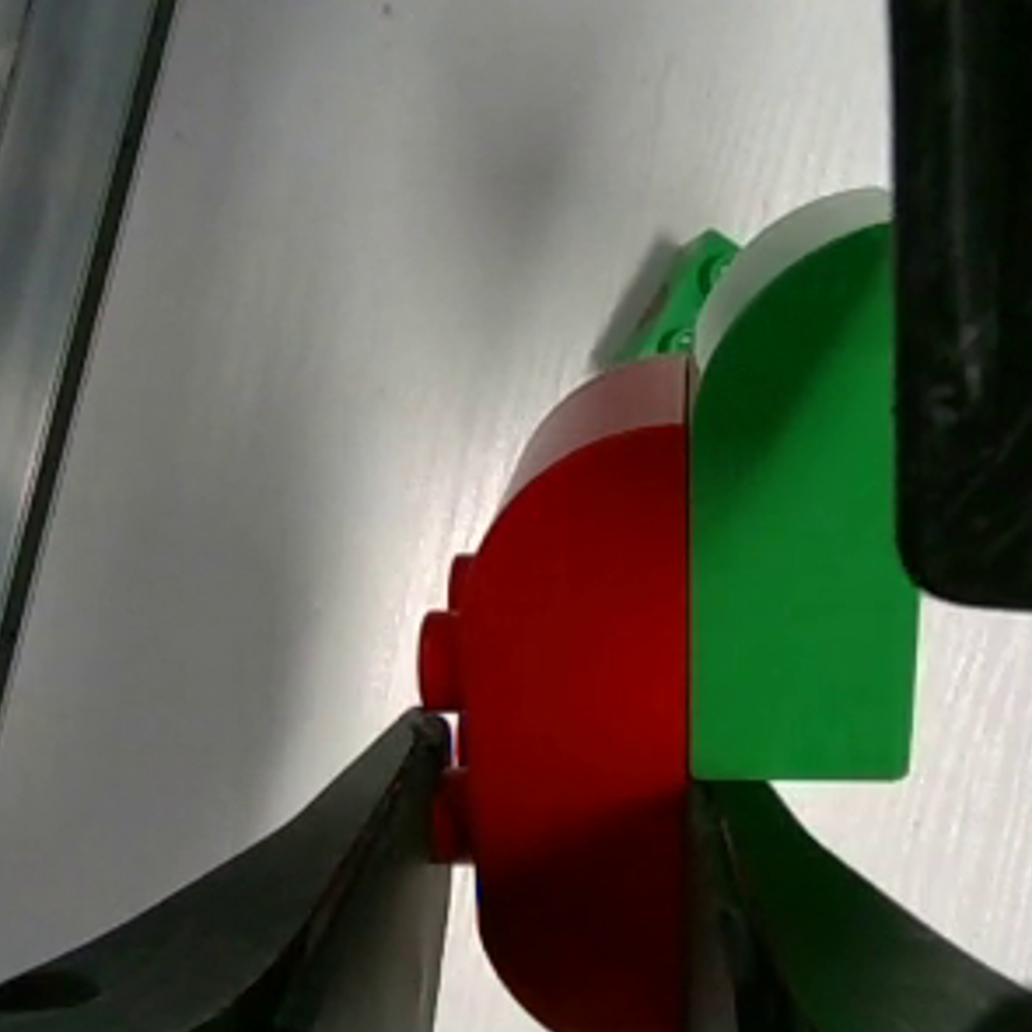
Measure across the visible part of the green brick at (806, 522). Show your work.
Real size ≈ 4.8 cm
Edges: (806, 208), (806, 778)
Size in pixels = 778 − 208 = 570 px
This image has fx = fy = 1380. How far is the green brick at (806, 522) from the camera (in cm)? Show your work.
Distance from the camera = focal length × real size / size in pixels = 1380 × 4.8 / 570 = 11.6 cm
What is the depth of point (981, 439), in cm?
7.4
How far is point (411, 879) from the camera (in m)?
0.118
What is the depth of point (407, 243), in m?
0.264
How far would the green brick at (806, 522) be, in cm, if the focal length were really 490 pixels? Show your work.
Distance from the camera = focal length × real size / size in pixels = 490 × 4.8 / 570 = 4.1 cm
